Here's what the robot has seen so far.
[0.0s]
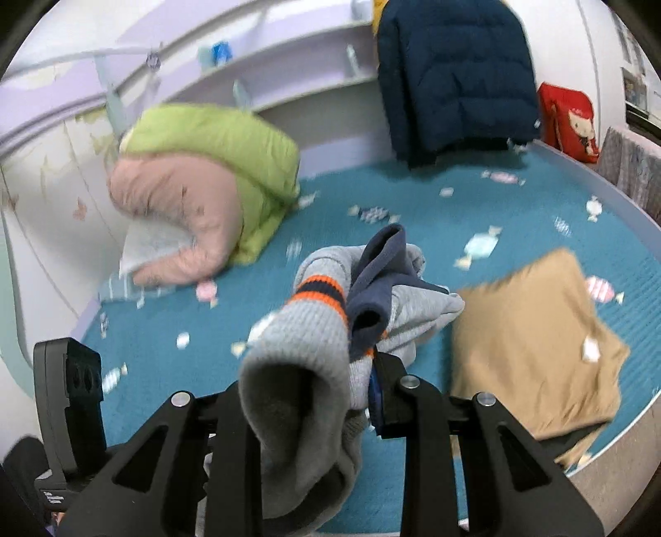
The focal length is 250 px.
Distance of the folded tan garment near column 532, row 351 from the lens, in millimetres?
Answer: approx. 215mm
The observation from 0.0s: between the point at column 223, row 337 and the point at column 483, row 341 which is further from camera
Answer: the point at column 223, row 337
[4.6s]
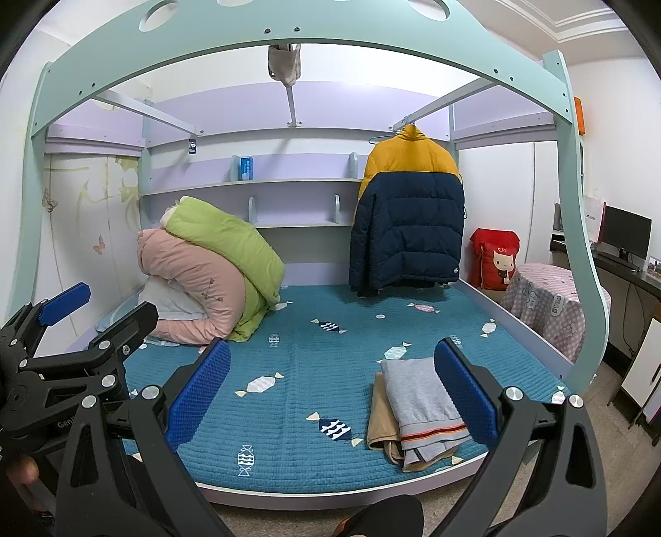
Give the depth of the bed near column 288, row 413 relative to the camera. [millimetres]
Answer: approx. 621mm
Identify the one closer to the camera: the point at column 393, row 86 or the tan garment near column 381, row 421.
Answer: the tan garment near column 381, row 421
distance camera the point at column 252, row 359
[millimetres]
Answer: approx. 846mm
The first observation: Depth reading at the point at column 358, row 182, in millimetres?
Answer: approx. 915mm
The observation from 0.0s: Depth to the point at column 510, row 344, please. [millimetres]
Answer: approx. 237mm
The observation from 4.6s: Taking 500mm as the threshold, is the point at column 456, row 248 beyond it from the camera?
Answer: yep
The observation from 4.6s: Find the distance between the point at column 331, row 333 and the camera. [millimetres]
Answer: approx. 1026mm
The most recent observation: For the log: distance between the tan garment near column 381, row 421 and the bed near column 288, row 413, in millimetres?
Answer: approx. 261mm
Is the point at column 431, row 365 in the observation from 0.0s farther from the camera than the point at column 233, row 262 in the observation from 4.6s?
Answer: nope
